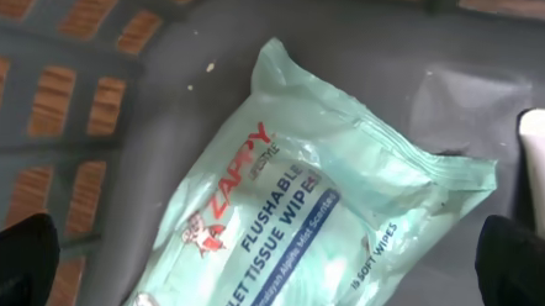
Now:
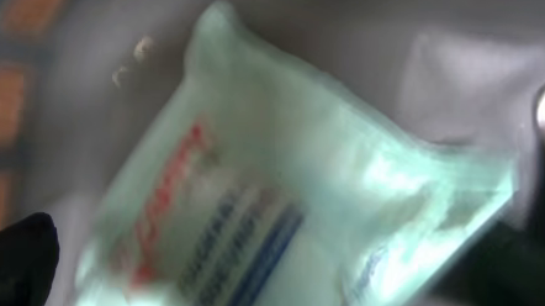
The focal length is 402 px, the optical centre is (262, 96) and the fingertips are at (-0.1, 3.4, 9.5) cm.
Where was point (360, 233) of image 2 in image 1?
[379, 215]
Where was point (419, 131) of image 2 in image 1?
[424, 143]
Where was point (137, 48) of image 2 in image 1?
[209, 66]
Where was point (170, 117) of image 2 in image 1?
[240, 119]
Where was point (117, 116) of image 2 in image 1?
[190, 119]
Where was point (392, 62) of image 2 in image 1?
[405, 89]
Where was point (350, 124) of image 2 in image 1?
[371, 135]
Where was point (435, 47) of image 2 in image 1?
[439, 78]
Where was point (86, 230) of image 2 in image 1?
[169, 199]
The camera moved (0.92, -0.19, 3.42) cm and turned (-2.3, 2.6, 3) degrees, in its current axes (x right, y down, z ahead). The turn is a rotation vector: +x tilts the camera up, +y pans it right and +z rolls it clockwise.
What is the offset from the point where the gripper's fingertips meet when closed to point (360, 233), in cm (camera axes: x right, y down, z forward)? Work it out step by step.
Match in image 1: (379, 215)
Lens distortion: small
Without the rotation = (379, 215) rotated by (2.3, -2.6, -3) degrees = (364, 191)
Parallax in y = 191 - 233 = -42 px
Pixels from centre = 191 - 96 = 95 px
Depth = (focal length * move down - pixels from centre * move ahead) / parallax = (402 * (-0.19) - 95 * 3.42) / (-42) = (-76.38 - 324.9) / (-42) = -401.28 / (-42) = 9.6 cm
Right of the camera = (x - centre x) * depth / focal length = (360 - 262) * 9.6 / 402 = 2.3 cm
Down from the camera = (y - centre y) * depth / focal length = (233 - 96) * 9.6 / 402 = 3.3 cm
From the fingertips = (right, down, depth) - fingertips = (2.3, 3.3, 9.6) - (-0.1, 3.4, 9.5) = (2.4, -0.1, 0.1) cm
Would closing now pinch that exact spot? maybe
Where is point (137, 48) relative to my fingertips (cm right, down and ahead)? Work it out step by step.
Match in image 1: (209, 66)
Lens distortion: small
Without the rotation = (209, 66) rotated by (2.3, -2.6, -3) degrees = (188, 53)
Parallax in x = 188 - 137 = 51 px
Pixels from centre = 188 - 262 = -74 px
Depth = (focal length * move right - pixels from centre * move ahead) / parallax = (402 * 0.92 - (-74) * 3.42) / 51 = (369.84 - (-253.08)) / 51 = 622.92 / 51 = 12.2 cm
Right of the camera = (x - centre x) * depth / focal length = (137 - 262) * 12.2 / 402 = -3.8 cm
Down from the camera = (y - centre y) * depth / focal length = (48 - 96) * 12.2 / 402 = -1.5 cm
From the fingertips = (right, down, depth) - fingertips = (-3.8, -1.5, 12.2) - (-0.1, 3.4, 9.5) = (-3.7, -4.9, 2.7) cm
Would closing now pinch that exact spot? no
